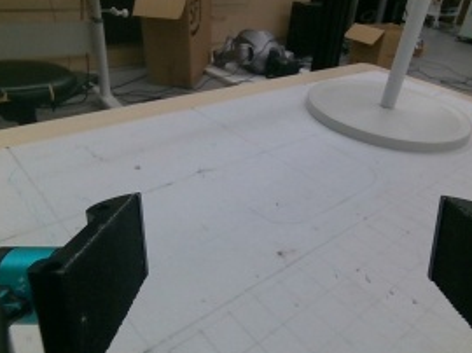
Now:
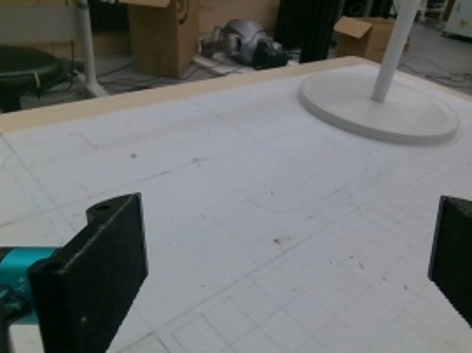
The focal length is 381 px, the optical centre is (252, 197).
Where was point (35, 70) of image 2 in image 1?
[50, 84]
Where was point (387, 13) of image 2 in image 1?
[399, 18]
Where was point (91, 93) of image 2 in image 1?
[106, 104]
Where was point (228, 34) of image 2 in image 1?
[240, 44]
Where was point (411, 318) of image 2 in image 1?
[420, 335]
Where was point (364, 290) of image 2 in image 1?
[370, 305]
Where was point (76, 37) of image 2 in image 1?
[90, 51]
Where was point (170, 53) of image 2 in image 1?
[183, 64]
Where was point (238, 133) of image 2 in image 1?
[244, 143]
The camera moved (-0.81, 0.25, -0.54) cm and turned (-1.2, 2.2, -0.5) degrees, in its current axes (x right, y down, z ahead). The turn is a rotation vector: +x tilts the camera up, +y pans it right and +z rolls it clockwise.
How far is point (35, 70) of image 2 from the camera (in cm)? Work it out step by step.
Match in image 1: (50, 84)
Lens distortion: small
Without the rotation = (50, 84) rotated by (1.2, -2.2, 0.5) degrees = (31, 71)
Parallax in x = 31 - 35 = -4 px, too small to triangulate
Depth ≈ 101.7 cm
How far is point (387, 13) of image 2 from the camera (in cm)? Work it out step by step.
Match in image 1: (399, 18)
Lens distortion: small
Without the rotation = (399, 18) rotated by (1.2, -2.2, 0.5) degrees = (385, 12)
Parallax in x = 385 - 387 = -2 px, too small to triangulate
Depth ≈ 338.3 cm
